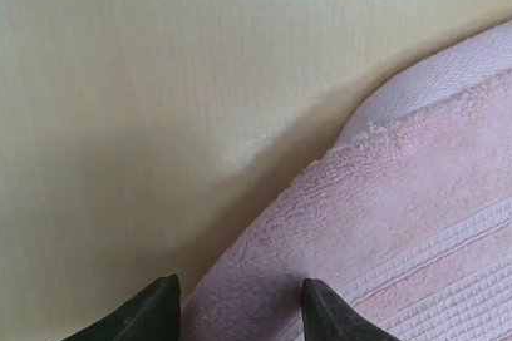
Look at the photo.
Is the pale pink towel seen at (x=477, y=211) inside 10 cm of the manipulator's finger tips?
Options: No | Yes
Yes
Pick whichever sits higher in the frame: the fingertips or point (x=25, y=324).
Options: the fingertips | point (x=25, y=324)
the fingertips
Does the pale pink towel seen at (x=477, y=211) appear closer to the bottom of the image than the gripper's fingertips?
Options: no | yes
no
